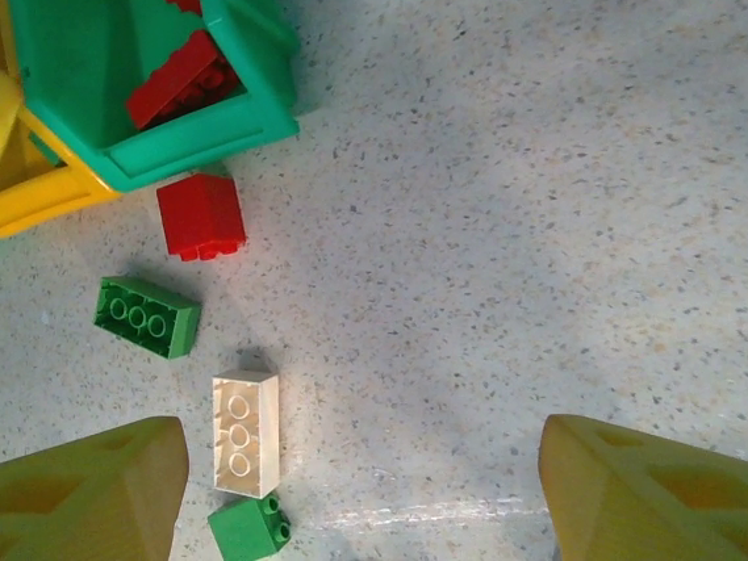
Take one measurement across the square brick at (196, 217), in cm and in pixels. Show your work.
Physical size ≈ 4.3 cm
Edges: (163, 224), (241, 209)
Apparent size = √((241 - 163)² + (224 - 209)²) = 79 px
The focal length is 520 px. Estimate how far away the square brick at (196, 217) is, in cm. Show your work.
Distance = focal length · physical size / apparent size = 520 · 4.3 / 79 = 28.3 cm
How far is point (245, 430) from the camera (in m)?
0.280
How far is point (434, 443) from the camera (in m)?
0.261
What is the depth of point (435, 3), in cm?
25.5
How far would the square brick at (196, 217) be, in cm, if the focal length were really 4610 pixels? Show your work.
Distance = focal length · physical size / apparent size = 4610 · 4.3 / 79 = 250.9 cm
